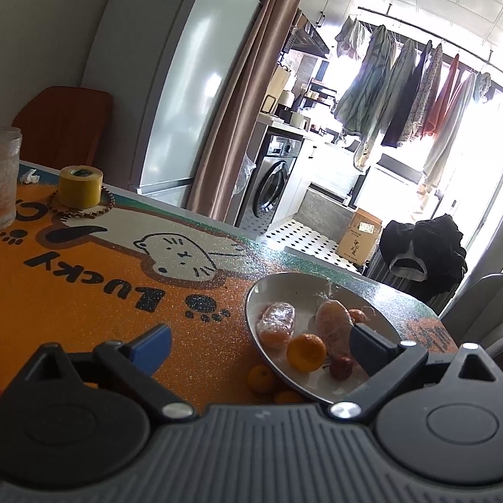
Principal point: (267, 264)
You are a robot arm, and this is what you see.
> Estimate the offset from the camera to the yellow tape roll in inches, expressed along x right, y down, z forward.
(-11.1, -4.6, 14.6)
